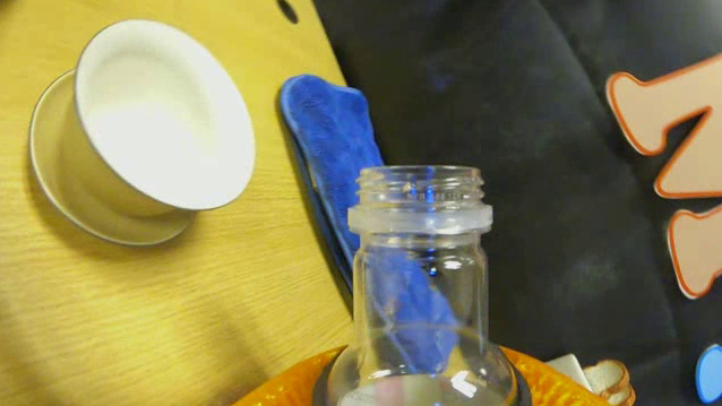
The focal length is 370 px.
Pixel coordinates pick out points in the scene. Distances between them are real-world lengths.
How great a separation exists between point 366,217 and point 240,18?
0.401 m

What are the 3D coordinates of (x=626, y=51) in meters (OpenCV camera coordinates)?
(0.331, -0.226, 0.332)

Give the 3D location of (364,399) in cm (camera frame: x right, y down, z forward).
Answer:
(-0.2, 6.4, 9.0)

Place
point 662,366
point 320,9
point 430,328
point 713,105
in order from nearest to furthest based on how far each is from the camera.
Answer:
point 430,328 < point 713,105 < point 662,366 < point 320,9

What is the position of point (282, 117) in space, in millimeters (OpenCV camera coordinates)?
(-82, -97, 352)

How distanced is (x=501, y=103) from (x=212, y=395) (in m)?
0.454

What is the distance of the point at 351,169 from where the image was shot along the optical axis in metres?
0.381

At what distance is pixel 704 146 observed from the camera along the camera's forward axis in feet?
0.943

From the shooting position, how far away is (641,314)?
1.140 feet

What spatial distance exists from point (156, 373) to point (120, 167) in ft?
0.374

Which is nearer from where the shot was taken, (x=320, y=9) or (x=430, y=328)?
(x=430, y=328)

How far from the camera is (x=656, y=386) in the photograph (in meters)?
0.329

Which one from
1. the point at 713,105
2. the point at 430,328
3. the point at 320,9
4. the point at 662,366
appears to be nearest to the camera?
the point at 430,328

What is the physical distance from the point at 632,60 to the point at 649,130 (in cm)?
11.0

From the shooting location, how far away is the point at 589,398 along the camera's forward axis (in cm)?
7.9

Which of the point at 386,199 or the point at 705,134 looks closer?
the point at 386,199

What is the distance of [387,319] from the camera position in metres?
0.097

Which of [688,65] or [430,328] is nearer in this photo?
[430,328]

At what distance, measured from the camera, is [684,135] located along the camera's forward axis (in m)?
0.301

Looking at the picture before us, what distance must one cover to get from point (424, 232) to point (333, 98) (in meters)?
0.350

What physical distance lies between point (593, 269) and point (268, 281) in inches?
14.89

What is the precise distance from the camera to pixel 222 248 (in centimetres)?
22.7

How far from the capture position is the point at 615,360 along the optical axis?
14.28 inches
